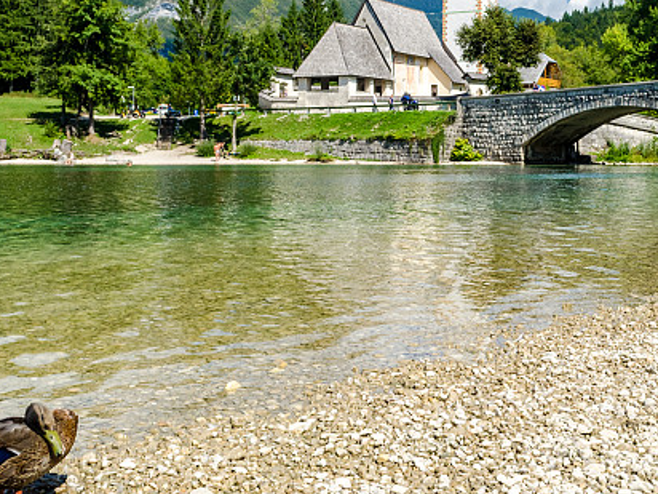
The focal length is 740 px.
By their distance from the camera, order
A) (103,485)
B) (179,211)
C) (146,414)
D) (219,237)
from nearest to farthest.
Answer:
(103,485) → (146,414) → (219,237) → (179,211)

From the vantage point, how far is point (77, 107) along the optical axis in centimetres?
6398

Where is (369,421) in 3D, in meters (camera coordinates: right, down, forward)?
(0.35, 1.40, 6.11)

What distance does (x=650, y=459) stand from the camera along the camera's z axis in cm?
503

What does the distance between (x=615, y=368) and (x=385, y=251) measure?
8.62 metres

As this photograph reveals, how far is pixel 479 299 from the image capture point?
10.8 meters

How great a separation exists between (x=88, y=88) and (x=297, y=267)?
52048 mm

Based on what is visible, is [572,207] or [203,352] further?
[572,207]

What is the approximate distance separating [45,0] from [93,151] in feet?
82.4

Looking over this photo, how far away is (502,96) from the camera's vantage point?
55.4 m

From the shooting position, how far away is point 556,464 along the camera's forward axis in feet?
16.6

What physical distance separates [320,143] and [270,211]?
38.3 metres

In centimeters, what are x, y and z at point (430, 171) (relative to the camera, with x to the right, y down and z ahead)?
(665, -491, 4739)

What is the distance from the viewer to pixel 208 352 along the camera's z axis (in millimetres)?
8583

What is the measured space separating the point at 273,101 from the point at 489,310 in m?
63.6

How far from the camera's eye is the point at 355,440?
225 inches

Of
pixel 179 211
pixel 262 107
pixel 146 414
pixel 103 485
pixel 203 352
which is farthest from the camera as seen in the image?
pixel 262 107

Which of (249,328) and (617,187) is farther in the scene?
(617,187)

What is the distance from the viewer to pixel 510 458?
205 inches

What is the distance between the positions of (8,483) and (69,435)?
424mm

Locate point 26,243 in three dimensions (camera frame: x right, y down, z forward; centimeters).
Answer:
(-663, -13, 1766)

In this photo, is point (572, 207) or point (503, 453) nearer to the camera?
point (503, 453)

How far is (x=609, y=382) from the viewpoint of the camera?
21.9ft
